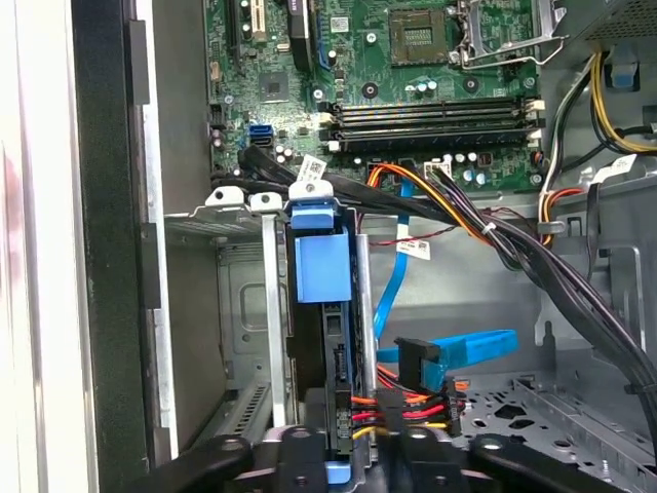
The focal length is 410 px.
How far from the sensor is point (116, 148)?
145 mm

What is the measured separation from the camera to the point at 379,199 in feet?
0.788

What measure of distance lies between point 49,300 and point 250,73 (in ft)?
0.783

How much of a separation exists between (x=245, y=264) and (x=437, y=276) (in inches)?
5.87

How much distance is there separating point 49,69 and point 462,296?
0.375 m

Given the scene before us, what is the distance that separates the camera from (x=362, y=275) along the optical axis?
0.171 metres

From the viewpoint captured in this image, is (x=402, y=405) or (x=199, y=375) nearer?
(x=402, y=405)

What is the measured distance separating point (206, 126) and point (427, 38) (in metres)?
0.175

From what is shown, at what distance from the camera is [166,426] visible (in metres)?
0.151

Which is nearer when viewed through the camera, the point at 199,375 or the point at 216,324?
the point at 199,375

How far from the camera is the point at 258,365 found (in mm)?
313

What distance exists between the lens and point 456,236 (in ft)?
1.042

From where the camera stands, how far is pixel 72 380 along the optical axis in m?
0.321

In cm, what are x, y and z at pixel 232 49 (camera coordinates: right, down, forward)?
(-6.9, -14.8, 29.8)

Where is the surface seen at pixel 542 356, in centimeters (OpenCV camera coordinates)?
(16.8, 8.2, 31.3)

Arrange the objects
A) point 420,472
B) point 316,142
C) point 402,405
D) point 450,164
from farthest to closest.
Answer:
point 316,142, point 450,164, point 402,405, point 420,472

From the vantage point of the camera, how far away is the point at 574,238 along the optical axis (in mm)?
254
